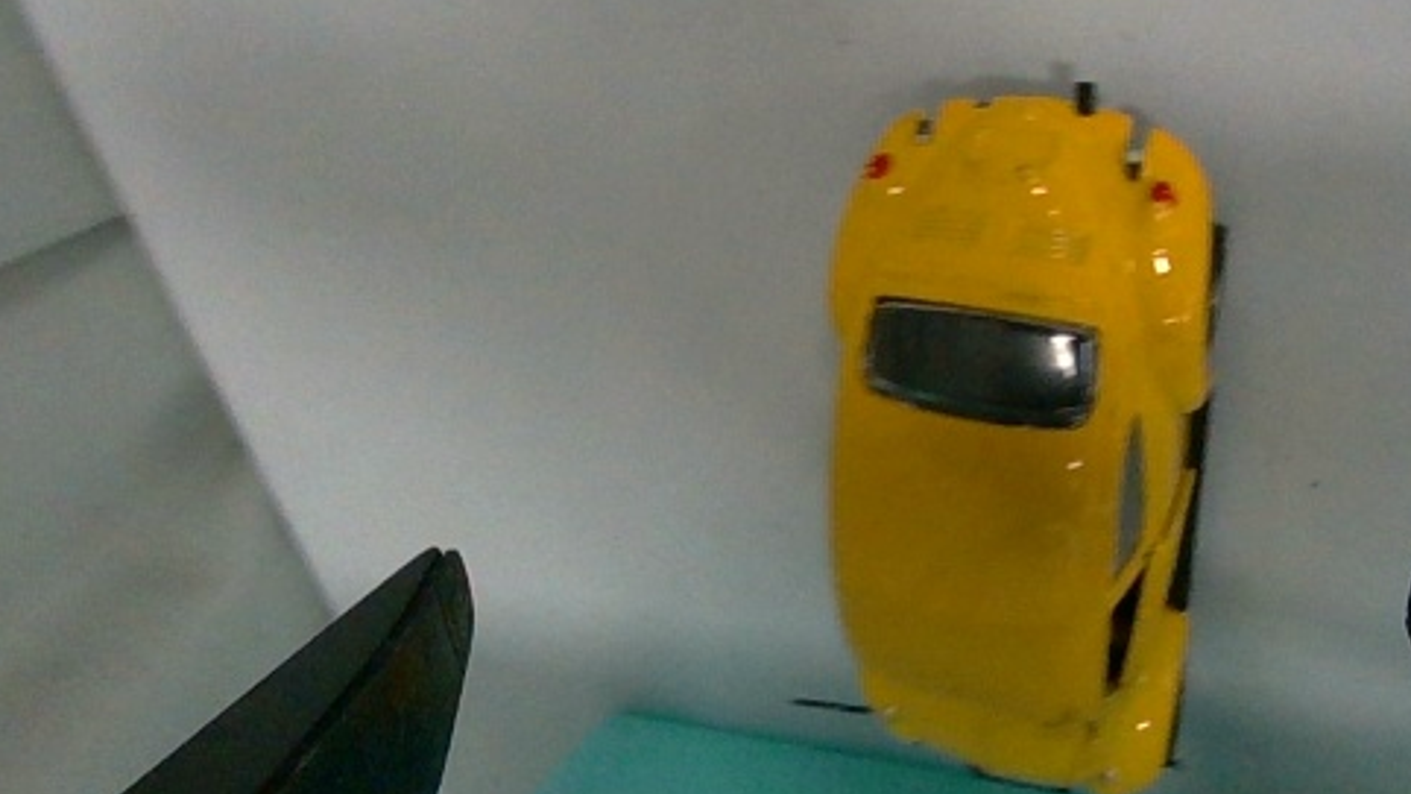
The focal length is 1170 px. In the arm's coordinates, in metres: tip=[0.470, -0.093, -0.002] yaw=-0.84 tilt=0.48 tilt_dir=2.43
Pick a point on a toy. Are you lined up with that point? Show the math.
Toy: pixel (1023, 443)
Where the gripper would land: (1025, 381)
Offset right in the picture: about 0.001 m
Offset up in the picture: about -0.008 m
Picture right, in the arm's axes = (cos(yaw), sin(yaw)) = (cos(-0.84), sin(-0.84)) = (0.667, -0.745)
Picture up, in the arm's axes = (-sin(yaw), cos(yaw)) = (0.745, 0.667)
Move = offset right * picture right + offset up * picture up = 0.001 * (0.667, -0.745) + (-0.008) * (0.745, 0.667) = (-0.005, -0.006) m
New position = tip + move = (0.470, -0.093) + (-0.005, -0.006) = (0.465, -0.099) m
Distance to move = sqrt((-0.005)^2 + (-0.006)^2) = 0.008 m
Lined up (within 0.02 m)? 0.008 < 0.02, so yes
